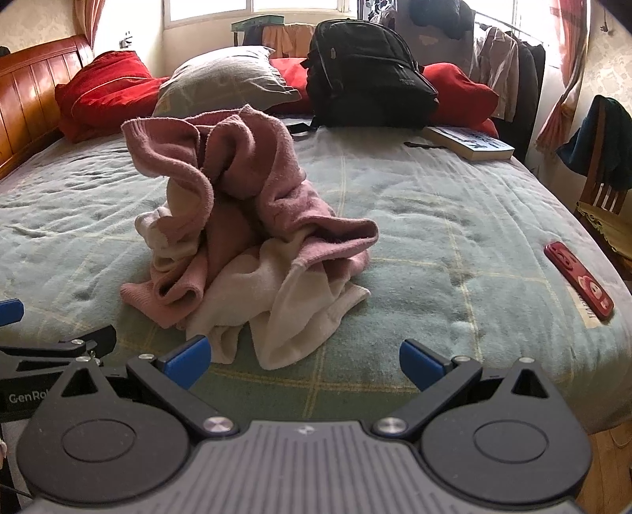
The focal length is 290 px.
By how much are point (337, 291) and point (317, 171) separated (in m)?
0.312

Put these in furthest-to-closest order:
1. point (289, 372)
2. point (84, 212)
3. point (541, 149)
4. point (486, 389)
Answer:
point (541, 149), point (84, 212), point (289, 372), point (486, 389)

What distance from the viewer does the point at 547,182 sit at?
1461mm

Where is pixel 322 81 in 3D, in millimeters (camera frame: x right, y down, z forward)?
(40, -477, 632)

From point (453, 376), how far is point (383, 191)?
40.6cm

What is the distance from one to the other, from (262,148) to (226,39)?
8.262 ft

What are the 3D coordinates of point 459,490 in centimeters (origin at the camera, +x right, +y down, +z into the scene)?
(2.6, 3.8, 3.5)

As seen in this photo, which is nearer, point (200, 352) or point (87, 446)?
point (87, 446)

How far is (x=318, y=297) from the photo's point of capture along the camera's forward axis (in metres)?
0.226

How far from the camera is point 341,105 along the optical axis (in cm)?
63.7

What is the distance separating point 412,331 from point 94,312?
33.0cm

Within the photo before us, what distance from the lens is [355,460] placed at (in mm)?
47

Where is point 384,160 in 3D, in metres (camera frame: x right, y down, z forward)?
(0.154, -0.217, 0.538)

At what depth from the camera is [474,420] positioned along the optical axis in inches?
2.08

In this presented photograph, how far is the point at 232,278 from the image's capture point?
0.700 ft

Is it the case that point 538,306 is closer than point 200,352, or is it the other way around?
point 200,352

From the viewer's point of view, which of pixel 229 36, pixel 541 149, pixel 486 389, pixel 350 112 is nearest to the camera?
pixel 486 389

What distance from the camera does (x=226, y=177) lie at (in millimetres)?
245

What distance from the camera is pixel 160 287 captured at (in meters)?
0.211

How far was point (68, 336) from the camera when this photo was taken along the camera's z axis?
0.234 metres

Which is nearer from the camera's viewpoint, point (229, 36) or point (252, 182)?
point (252, 182)

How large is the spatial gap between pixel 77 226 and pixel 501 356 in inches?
24.03

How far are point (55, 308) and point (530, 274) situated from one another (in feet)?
2.028
